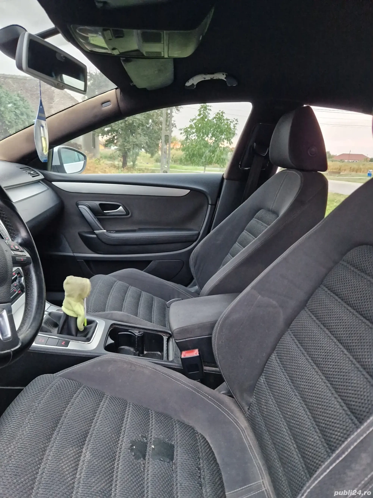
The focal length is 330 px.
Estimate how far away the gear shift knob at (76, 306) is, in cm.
98.3
